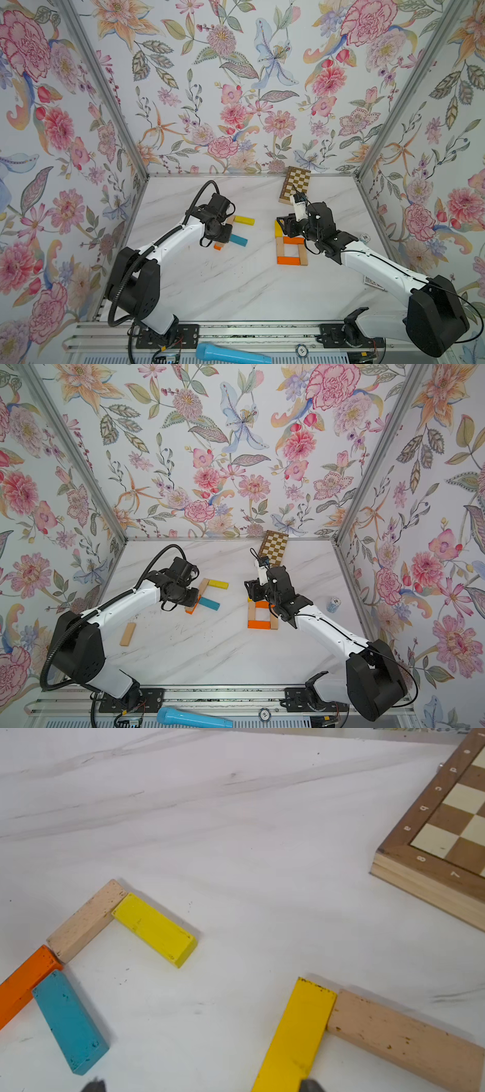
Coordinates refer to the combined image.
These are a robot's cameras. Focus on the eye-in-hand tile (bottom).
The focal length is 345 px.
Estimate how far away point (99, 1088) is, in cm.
9.2
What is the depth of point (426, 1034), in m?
0.228
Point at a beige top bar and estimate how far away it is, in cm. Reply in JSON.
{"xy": [405, 1040], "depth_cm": 22.9}
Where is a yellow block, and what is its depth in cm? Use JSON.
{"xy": [295, 1037], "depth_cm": 24.6}
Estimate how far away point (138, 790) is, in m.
0.453
